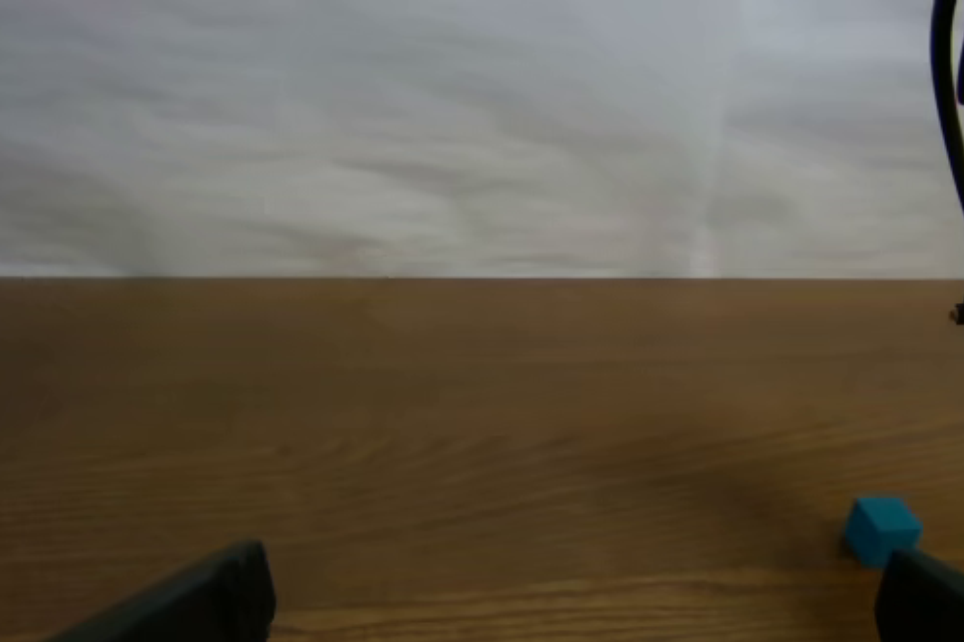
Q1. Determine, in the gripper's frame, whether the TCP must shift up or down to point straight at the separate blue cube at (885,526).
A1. down

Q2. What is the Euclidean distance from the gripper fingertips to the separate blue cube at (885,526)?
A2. 0.292 m

